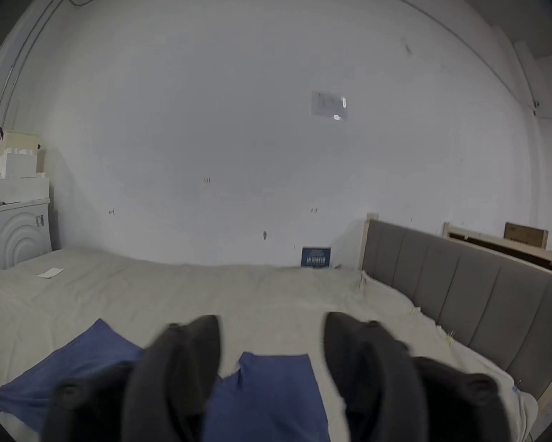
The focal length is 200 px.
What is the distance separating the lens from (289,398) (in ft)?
0.99

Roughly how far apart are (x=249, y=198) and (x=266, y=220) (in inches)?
6.13

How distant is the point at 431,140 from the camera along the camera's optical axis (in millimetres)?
1160

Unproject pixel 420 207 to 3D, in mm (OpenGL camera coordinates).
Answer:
(1029, 100, -1215)

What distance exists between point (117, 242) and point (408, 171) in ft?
6.47

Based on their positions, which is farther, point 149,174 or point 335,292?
point 149,174

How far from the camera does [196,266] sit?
100.1cm

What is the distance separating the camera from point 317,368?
15.52 inches

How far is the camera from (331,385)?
0.34 meters

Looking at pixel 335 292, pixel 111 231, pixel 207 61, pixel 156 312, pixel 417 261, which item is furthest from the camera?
pixel 111 231

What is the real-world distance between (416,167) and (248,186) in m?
1.15

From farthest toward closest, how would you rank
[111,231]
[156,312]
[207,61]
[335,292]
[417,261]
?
[111,231], [207,61], [335,292], [417,261], [156,312]

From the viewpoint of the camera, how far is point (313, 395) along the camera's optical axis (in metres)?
0.31

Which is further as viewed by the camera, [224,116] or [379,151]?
[379,151]

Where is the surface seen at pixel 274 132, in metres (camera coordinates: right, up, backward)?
(-0.009, 0.489, -1.054)

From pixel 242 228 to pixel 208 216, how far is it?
200 millimetres

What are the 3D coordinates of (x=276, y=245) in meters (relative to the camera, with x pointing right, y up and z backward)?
(0.002, -0.135, -1.136)

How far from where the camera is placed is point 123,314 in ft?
1.58

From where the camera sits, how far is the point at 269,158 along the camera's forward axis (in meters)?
1.07

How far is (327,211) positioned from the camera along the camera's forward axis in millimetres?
1144

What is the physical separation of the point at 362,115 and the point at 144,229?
1.49 metres

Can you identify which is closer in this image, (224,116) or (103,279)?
(103,279)

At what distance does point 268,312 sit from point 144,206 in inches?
36.44
